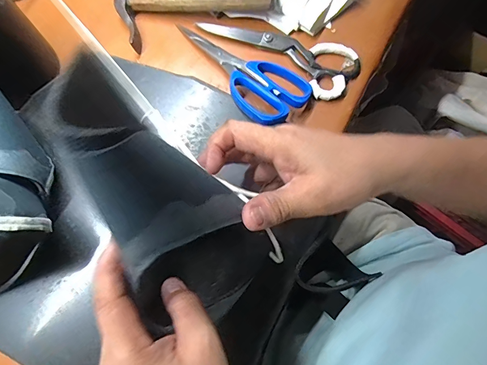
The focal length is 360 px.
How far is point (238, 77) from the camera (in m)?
0.389
